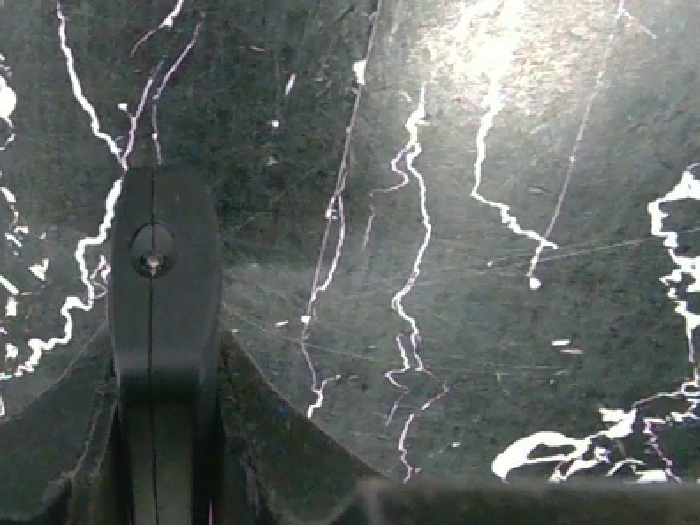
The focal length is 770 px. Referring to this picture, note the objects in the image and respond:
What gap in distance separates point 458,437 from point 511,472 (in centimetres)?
1.9

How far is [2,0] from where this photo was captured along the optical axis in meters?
0.128

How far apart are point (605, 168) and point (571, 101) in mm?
16

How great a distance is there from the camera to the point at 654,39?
0.137 m

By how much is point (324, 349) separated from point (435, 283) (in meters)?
0.030

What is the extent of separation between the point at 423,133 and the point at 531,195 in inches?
0.97

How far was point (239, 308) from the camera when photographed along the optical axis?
0.171 m

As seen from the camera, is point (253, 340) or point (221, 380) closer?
point (221, 380)

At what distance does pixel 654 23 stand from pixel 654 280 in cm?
5.3

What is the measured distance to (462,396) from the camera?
187 mm

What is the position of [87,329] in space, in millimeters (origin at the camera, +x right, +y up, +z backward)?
(-62, -16, -175)

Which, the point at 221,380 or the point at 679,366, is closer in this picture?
the point at 221,380

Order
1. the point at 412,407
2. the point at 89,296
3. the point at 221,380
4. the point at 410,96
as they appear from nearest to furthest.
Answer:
the point at 221,380, the point at 410,96, the point at 89,296, the point at 412,407

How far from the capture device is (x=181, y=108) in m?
0.142

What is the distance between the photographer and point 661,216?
15.8 centimetres

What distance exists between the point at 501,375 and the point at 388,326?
0.029m

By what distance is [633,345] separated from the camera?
17.7cm

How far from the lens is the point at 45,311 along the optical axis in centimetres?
17.2

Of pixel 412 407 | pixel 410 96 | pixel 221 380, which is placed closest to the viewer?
pixel 221 380

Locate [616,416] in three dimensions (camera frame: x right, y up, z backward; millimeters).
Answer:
(59, -35, -190)

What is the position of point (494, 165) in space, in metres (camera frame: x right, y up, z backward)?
(0.026, 0.018, -0.151)

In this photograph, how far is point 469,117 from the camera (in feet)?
0.475
